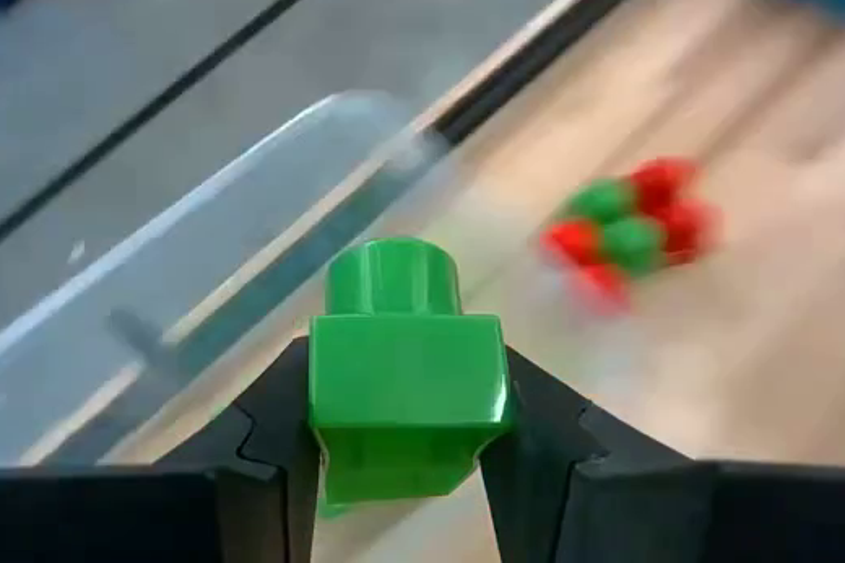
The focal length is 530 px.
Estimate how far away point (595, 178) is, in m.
0.371
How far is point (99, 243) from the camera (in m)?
1.554
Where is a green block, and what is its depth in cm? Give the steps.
Location: (407, 358)
Endpoints: (310, 376), (506, 359)
Apparent size = √((506 - 310)² + (376 - 359)²) = 197 px
Physical size ≈ 3.1 cm
Distance from the camera = focal length · physical size / apparent size = 530 · 3.1 / 197 = 8.3 cm
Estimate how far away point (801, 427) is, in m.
0.286
